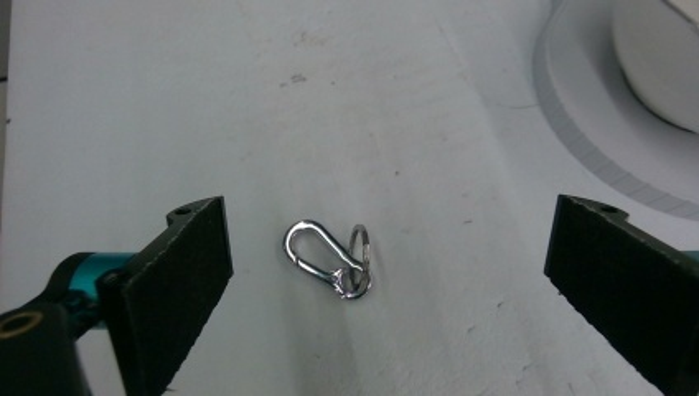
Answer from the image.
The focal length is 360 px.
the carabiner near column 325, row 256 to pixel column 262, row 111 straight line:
9.1 cm
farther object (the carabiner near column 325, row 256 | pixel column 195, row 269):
The carabiner near column 325, row 256
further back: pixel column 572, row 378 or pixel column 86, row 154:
Pixel column 86, row 154
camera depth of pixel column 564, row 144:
20.2 cm
